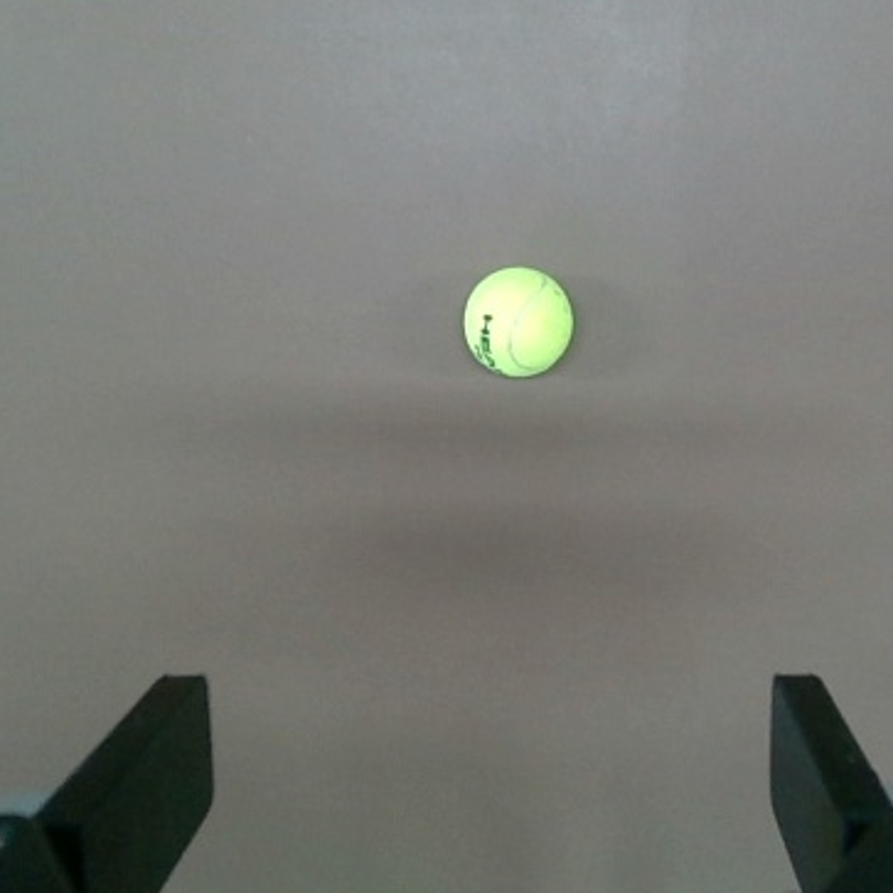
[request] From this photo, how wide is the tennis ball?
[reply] The tennis ball has a width of 6.3 centimeters.
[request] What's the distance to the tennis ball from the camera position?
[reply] The tennis ball is at a depth of 55.6 centimeters.
